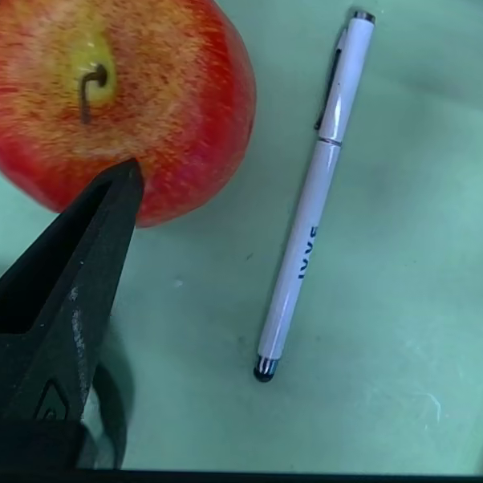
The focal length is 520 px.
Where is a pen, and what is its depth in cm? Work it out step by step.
Location: (355, 36)
Edge pixels: (260, 381), (362, 11)
Span in the image = sqrt((362 - 260)^2 + (381 - 11)^2) = 384 px
True span: about 14.6 cm
Depth = focal length * true span / span in the image = 520 * 14.6 / 384 = 19.8 cm
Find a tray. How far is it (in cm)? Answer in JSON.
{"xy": [434, 309], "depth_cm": 20.5}
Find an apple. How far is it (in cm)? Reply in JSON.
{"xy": [113, 75], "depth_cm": 13.4}
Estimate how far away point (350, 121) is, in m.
0.205
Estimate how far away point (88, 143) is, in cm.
13.6
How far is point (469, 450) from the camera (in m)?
0.205
